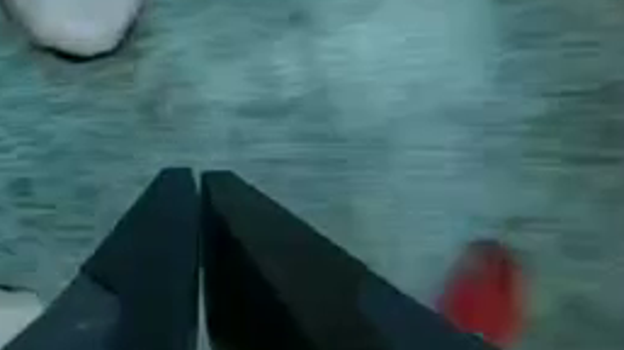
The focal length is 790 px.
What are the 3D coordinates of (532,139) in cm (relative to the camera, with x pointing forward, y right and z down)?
(15.6, 3.9, -0.7)

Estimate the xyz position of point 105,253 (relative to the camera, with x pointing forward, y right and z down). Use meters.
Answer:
(0.077, -0.020, 0.008)

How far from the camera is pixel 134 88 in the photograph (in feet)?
0.432

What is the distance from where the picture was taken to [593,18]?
0.502 ft

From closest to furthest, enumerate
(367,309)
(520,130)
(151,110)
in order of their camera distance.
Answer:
(367,309)
(151,110)
(520,130)

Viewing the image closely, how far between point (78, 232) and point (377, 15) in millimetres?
65

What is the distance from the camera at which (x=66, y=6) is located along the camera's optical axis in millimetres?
125

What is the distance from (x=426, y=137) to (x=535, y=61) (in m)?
0.024

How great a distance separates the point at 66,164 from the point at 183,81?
0.081ft

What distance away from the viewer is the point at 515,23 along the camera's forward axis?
0.492 ft

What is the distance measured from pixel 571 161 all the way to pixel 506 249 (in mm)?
20

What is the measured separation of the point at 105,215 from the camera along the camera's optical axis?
5.27 inches

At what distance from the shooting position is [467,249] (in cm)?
15.7

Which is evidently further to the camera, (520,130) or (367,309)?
(520,130)

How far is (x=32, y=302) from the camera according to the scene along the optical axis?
0.132 metres

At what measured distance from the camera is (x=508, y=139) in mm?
155

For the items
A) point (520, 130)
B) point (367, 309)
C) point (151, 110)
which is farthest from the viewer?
point (520, 130)

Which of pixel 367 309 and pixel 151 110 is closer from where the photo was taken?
pixel 367 309

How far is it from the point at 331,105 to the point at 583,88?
0.152 feet

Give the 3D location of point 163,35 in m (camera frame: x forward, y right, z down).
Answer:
(0.131, -0.025, -0.024)

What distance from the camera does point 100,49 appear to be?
0.421 ft
